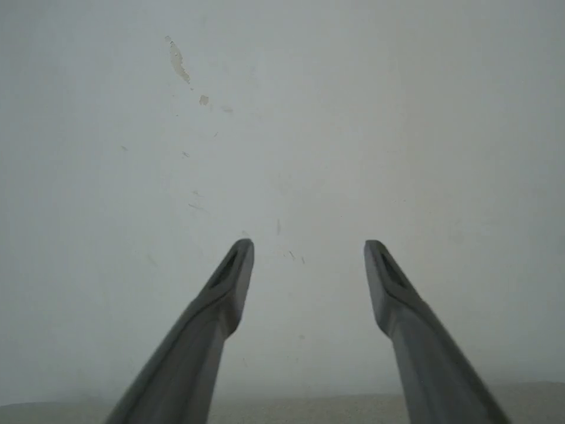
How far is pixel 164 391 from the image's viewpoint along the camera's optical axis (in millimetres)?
59

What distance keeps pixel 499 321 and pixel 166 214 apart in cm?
62.2

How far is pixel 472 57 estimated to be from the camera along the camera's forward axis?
40.5 cm

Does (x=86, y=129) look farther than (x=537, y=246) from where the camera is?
Yes

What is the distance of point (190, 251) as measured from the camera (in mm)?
565

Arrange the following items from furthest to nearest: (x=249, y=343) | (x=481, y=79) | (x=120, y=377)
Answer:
1. (x=120, y=377)
2. (x=249, y=343)
3. (x=481, y=79)

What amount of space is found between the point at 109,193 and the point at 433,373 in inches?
25.34

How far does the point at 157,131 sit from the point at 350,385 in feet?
1.937

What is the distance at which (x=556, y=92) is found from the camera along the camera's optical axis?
38.5 cm

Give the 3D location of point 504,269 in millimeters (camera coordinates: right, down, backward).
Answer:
(364, 95, -444)

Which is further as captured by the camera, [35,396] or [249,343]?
[35,396]

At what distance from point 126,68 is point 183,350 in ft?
1.995

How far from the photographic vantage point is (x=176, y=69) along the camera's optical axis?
51.6 centimetres

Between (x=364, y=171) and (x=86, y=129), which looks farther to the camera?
(x=86, y=129)

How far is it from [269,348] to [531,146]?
0.567 m

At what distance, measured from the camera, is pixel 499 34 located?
39.1 cm

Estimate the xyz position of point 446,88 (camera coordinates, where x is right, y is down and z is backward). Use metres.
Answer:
(0.250, -0.190, -0.420)

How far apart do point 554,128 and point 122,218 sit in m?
0.757

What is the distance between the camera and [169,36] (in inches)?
20.09

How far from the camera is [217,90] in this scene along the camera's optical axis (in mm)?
505

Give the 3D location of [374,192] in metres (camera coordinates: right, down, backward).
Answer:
(0.151, -0.033, -0.470)

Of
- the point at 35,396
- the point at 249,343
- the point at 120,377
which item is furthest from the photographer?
the point at 35,396

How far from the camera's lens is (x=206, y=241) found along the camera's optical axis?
55.4 cm
